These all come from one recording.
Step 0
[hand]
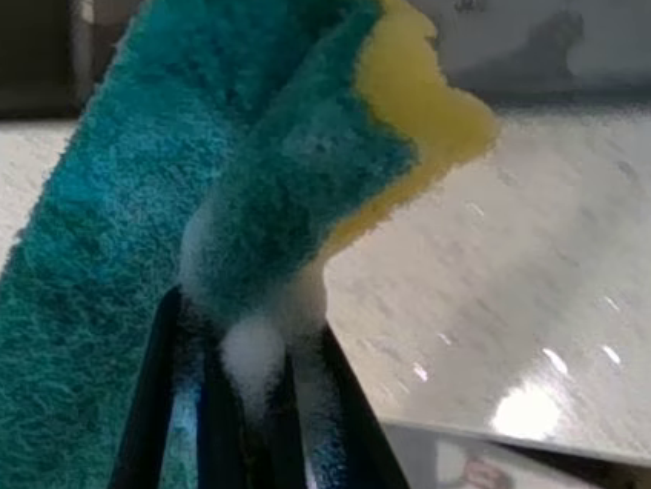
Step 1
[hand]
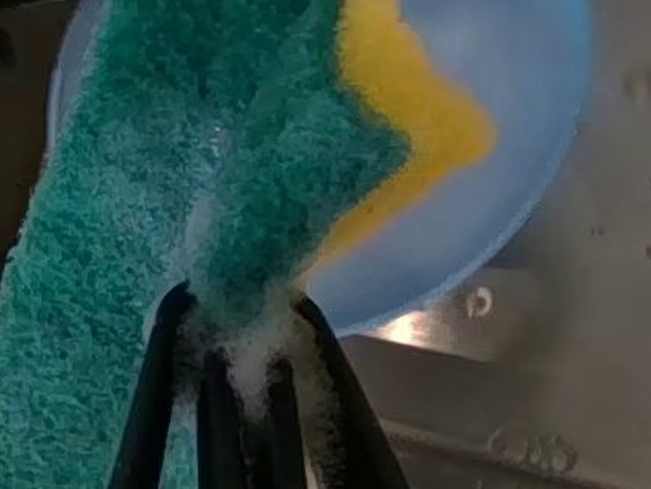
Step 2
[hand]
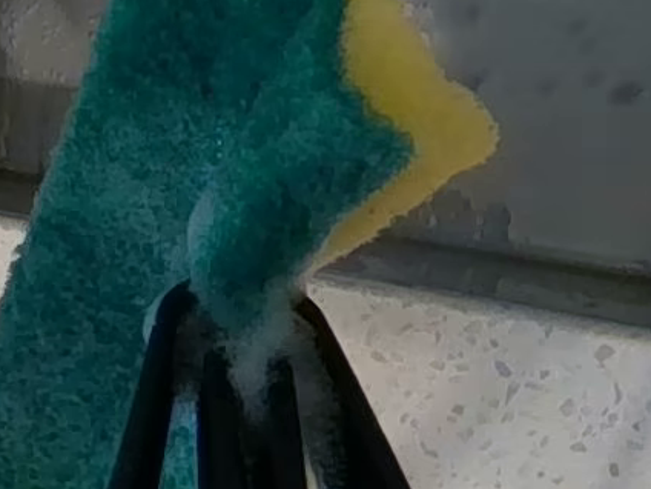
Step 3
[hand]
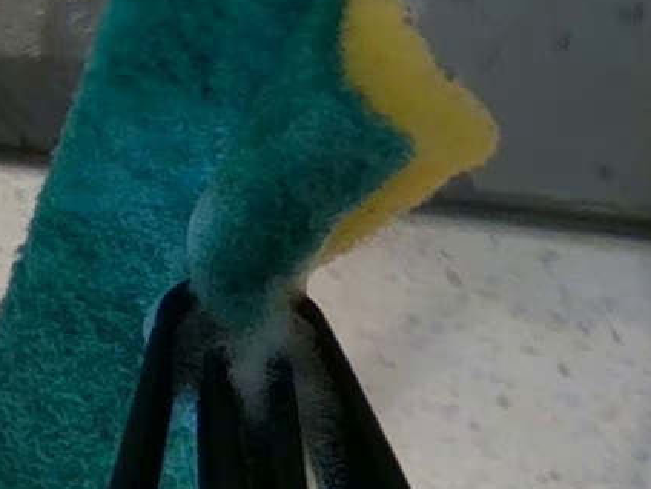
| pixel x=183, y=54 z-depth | 109 mm |
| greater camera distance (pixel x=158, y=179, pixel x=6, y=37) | Pixel x=6, y=37 |
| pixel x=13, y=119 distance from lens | 527 mm |
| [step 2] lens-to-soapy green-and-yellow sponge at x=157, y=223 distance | 120 mm |
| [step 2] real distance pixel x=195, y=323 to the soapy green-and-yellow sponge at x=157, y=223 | 17 mm |
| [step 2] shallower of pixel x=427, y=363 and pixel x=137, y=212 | Pixel x=137, y=212 |
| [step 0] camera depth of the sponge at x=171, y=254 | 123 mm |
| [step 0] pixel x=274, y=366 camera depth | 108 mm |
